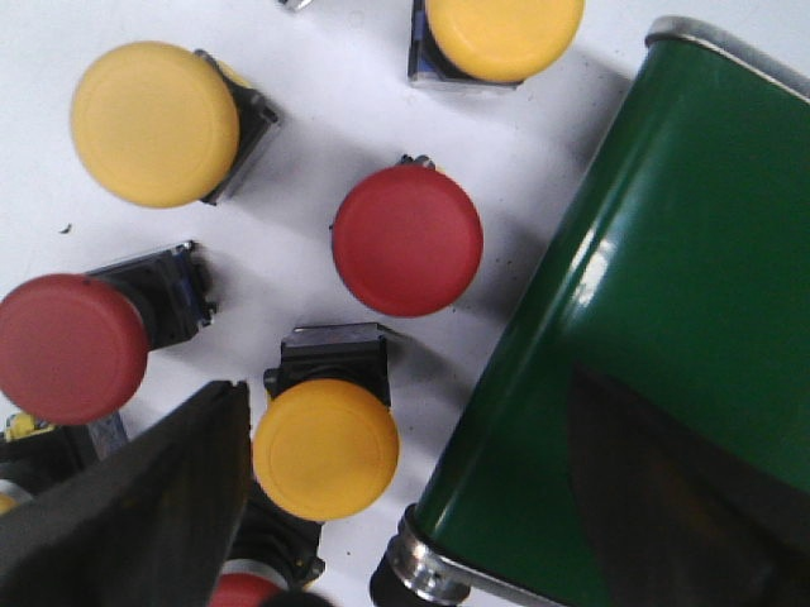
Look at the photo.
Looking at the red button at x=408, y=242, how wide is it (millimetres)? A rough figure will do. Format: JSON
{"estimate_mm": 38}
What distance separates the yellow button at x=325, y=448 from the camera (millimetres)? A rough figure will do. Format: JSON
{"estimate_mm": 162}
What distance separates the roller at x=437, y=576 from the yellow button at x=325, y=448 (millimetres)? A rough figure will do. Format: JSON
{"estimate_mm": 51}
